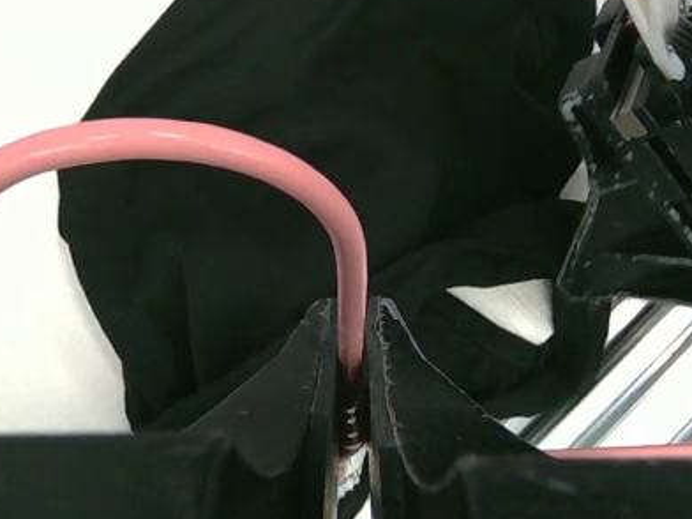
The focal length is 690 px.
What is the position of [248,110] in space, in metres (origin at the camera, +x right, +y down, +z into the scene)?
(-0.043, -0.066, 0.304)

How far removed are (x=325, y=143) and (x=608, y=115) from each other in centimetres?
11.3

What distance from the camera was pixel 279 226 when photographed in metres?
0.259

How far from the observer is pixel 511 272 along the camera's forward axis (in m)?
0.312

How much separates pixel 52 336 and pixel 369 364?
0.831ft

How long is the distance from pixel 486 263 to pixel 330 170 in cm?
8.3

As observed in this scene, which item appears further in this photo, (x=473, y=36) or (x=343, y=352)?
(x=473, y=36)

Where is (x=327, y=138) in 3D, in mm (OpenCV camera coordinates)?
(-8, -49, 278)

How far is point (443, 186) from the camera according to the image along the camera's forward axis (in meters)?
0.288

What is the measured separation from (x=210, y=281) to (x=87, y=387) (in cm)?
10.6

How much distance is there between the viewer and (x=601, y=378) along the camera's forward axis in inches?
12.46

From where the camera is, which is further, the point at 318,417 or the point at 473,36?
the point at 473,36

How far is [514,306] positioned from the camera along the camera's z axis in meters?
0.319

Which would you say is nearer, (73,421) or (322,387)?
(322,387)

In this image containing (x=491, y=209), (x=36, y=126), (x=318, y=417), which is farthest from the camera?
(x=36, y=126)

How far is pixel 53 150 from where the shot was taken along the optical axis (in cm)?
9.1

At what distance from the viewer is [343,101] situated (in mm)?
287

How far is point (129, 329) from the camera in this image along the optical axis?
27.8cm

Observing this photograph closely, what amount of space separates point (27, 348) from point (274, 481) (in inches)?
12.24

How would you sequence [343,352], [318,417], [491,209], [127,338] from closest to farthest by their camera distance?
[318,417], [343,352], [127,338], [491,209]

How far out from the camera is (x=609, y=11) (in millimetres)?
229

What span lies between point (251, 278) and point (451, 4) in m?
0.152

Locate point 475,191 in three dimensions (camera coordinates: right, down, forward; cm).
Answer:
(5.6, -2.9, 29.7)
